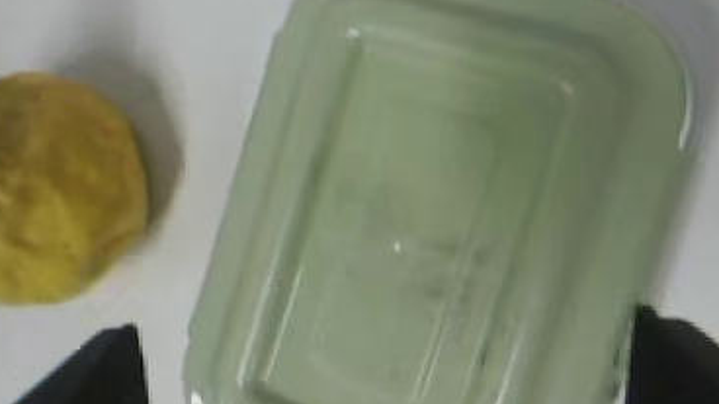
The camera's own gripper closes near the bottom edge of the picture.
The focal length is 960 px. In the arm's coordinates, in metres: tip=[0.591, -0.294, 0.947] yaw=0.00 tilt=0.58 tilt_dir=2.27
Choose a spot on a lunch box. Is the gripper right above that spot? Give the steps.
Lunch box: pixel (432, 244)
Going straight down, the gripper lands at: (547, 308)
Offset right in the image ≈ -0.026 m
Offset up in the image ≈ 0.013 m
Image right, in the arm's axes = (cos(yaw), sin(yaw)) = (cos(0.00), sin(0.00)) = (1.000, 0.000)
Image up, in the arm's axes = (-sin(yaw), cos(yaw)) = (0.000, 1.000)
Move = offset right · image right + offset up · image up = -0.026 · (1.000, 0.000) + 0.013 · (0.000, 1.000) = (-0.026, 0.013) m
Target = tip + move = (0.591, -0.294) + (-0.026, 0.013) = (0.565, -0.281) m
Distance to move = √((-0.026)² + 0.013²) = 0.029 m
Lined up (within 0.02 m)? 0.029 ≥ 0.02, so no
